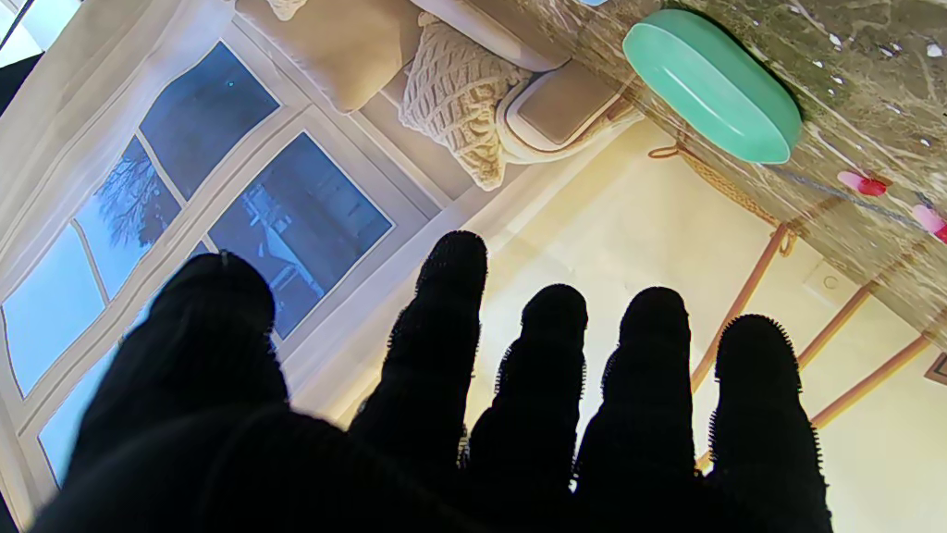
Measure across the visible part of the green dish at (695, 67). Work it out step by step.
Real size ≈ 12.3 cm
Edges: (645, 19), (790, 155)
Size in the image = √((790 − 645)² + (155 − 19)²) = 199 px
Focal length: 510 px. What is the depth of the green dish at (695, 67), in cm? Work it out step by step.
Distance = focal length × real size ÷ size in the image = 510 × 12.3 ÷ 199 = 31.5 cm
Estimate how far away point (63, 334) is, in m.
0.785
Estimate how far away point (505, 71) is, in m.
0.687
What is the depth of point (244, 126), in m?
0.788
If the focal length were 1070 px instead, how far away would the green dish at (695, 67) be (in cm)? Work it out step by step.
Distance = focal length × real size ÷ size in the image = 1070 × 12.3 ÷ 199 = 66.1 cm
